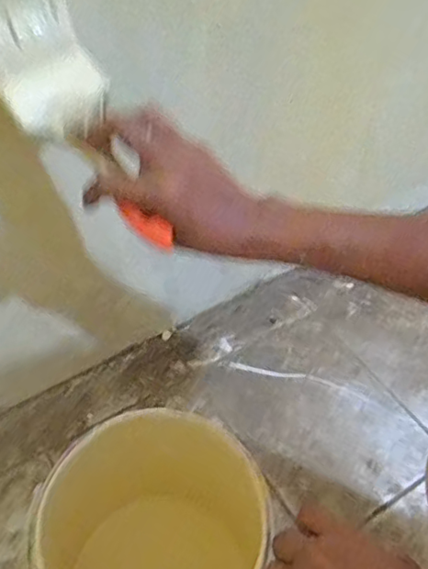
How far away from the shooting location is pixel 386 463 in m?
0.682

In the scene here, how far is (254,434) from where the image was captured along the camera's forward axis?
695 mm

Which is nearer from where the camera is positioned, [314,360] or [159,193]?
[159,193]

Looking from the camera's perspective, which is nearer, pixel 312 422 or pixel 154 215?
pixel 154 215

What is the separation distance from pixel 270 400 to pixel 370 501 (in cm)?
15.3

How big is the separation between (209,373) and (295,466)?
0.493ft

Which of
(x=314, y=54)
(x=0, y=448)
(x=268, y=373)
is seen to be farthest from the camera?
(x=268, y=373)

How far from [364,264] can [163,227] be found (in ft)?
0.465

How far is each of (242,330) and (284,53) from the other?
1.232 ft

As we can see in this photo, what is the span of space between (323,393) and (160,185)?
0.435 metres

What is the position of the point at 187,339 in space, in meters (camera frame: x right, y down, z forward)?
(-0.035, 0.072, 0.781)

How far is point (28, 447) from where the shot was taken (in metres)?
0.671

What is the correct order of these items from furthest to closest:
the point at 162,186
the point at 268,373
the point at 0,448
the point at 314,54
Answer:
1. the point at 268,373
2. the point at 0,448
3. the point at 314,54
4. the point at 162,186

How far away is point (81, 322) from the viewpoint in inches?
26.78

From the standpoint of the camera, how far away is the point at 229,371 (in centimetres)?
75.0

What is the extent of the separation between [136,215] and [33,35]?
6.27 inches

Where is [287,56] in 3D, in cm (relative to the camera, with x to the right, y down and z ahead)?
(7.2, -22.5, 56.5)

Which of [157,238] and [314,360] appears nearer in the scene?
[157,238]

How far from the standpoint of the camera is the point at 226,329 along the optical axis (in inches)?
31.42

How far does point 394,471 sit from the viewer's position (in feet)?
2.222

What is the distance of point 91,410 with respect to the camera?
27.64 inches

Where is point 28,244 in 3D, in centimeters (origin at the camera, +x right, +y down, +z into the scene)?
(-18.0, -3.9, 55.7)

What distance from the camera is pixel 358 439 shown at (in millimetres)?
695
